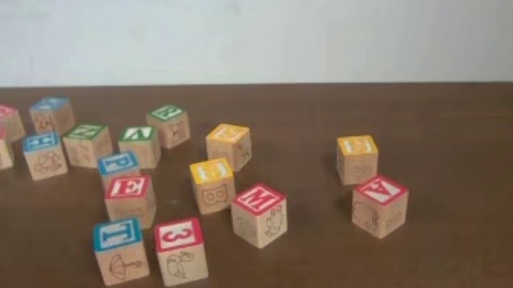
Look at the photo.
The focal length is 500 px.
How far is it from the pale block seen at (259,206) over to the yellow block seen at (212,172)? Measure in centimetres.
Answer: 6.1 centimetres.
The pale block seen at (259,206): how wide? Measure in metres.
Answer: 0.041 metres.
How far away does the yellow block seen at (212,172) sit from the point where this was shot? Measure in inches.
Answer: 15.7 inches.
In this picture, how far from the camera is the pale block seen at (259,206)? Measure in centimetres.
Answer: 35.9 centimetres.
